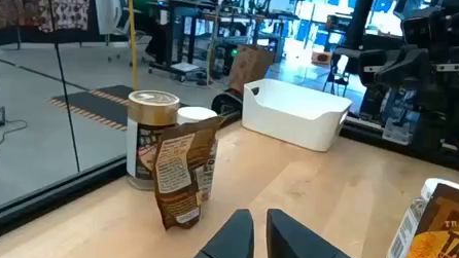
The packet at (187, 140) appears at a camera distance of 32.9 centimeters.
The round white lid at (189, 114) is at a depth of 36.7 centimeters.
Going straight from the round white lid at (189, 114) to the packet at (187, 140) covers 4.9 centimeters.
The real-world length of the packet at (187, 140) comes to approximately 11.1 centimeters.
